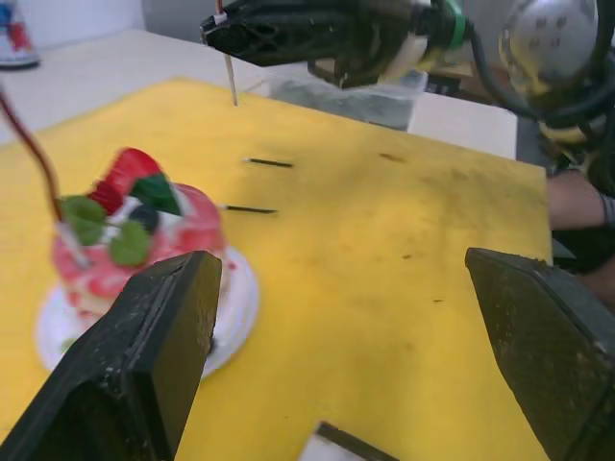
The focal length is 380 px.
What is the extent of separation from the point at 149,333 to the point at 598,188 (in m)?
0.373

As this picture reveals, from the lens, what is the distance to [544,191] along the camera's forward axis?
1.226ft

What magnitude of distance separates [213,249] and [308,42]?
11.4cm

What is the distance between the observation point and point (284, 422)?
178 mm

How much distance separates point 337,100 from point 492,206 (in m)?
0.254

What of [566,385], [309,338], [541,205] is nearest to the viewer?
[566,385]

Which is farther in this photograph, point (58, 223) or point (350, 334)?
point (350, 334)

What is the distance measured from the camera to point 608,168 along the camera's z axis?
0.282m

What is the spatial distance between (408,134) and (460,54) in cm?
19.8

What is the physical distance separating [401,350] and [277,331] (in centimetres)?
7.2

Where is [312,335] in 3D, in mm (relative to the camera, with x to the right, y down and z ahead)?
(3, 62, 218)

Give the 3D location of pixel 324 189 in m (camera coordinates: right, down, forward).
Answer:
(0.015, -0.033, 0.335)

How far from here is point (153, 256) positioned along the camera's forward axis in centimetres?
17.3

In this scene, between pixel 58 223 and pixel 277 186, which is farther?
pixel 277 186

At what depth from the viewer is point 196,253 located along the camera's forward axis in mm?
90

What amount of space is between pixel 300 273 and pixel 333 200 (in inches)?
3.65

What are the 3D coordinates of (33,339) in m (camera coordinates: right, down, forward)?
(-0.153, 0.063, 0.208)

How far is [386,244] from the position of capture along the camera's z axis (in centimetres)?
28.5

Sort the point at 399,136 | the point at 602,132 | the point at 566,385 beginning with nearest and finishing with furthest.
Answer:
the point at 566,385
the point at 602,132
the point at 399,136

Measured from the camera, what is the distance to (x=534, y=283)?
7.3 centimetres

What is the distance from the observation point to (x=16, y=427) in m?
0.051

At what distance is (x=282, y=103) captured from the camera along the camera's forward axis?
0.488 meters
